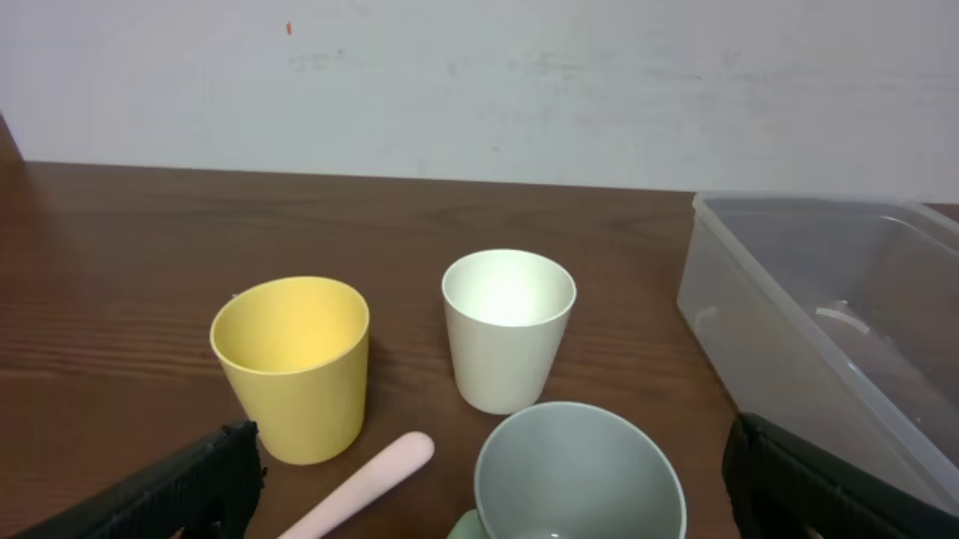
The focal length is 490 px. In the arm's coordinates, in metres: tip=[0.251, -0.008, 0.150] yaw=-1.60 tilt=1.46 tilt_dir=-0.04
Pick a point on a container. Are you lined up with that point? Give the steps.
Container: pixel (820, 286)
Spot straight below the gripper: below the image
Offset right in the image ≈ 0.298 m
Offset up in the image ≈ 0.279 m
Image right, in the arm's axes = (cos(yaw), sin(yaw)) = (cos(-1.60), sin(-1.60)) = (-0.029, -1.000)
Image up, in the arm's axes = (-sin(yaw), cos(yaw)) = (1.000, -0.029)
Move = offset right · image right + offset up · image up = 0.298 · (-0.029, -1.000) + 0.279 · (1.000, -0.029) = (0.270, -0.306) m
Target = tip + move = (0.251, -0.008) + (0.270, -0.306) = (0.521, -0.314) m
Distance to move = √(0.270² + (-0.306)²) = 0.408 m
Lined up (within 0.02 m)? 0.408 ≥ 0.02, so no
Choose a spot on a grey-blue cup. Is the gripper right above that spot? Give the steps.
Grey-blue cup: pixel (574, 481)
Spot straight below the gripper: below the image
Offset right in the image ≈ 0.052 m
Offset up in the image ≈ 0.074 m
Image right, in the arm's axes = (cos(yaw), sin(yaw)) = (cos(-1.60), sin(-1.60)) = (-0.029, -1.000)
Image up, in the arm's axes = (-sin(yaw), cos(yaw)) = (1.000, -0.029)
Move = offset right · image right + offset up · image up = 0.052 · (-0.029, -1.000) + 0.074 · (1.000, -0.029) = (0.072, -0.054) m
Target = tip + move = (0.251, -0.008) + (0.072, -0.054) = (0.323, -0.062) m
Distance to move = √(0.072² + (-0.054)²) = 0.090 m
Lined up (within 0.02 m)? 0.090 ≥ 0.02, so no
